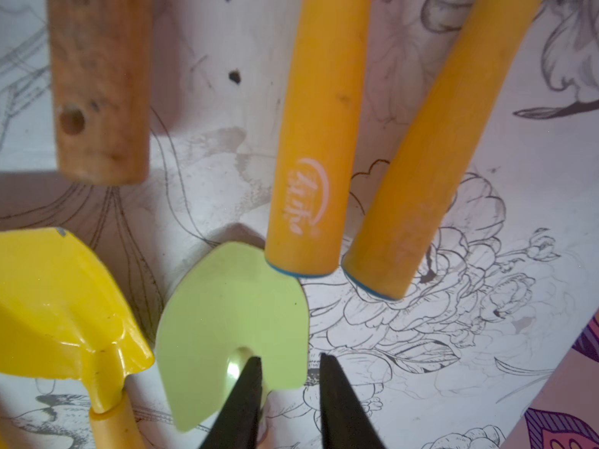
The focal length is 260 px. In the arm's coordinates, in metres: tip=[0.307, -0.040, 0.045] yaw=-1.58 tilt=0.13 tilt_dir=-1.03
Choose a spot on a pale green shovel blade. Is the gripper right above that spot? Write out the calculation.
Pale green shovel blade: pixel (233, 313)
Where the gripper would land: (285, 307)
Error right in the picture ~ -0.025 m
Error up in the picture ~ 0.000 m
Picture right, in the arm's axes = (cos(yaw), sin(yaw)) = (cos(-1.58), sin(-1.58)) = (-0.009, -1.000)
Picture up, in the arm's axes = (-sin(yaw), cos(yaw)) = (1.000, -0.009)
Move = error right * picture right + error up * picture up = -0.025 * (-0.009, -1.000) + 0.000 * (1.000, -0.009) = (0.000, 0.025) m
Goal = tip + move = (0.307, -0.040) + (0.000, 0.025) = (0.307, -0.015) m
Distance to move = sqrt(0.000**2 + 0.025**2) = 0.025 m
Lined up (within 0.02 m)? 0.025 >= 0.02, so no
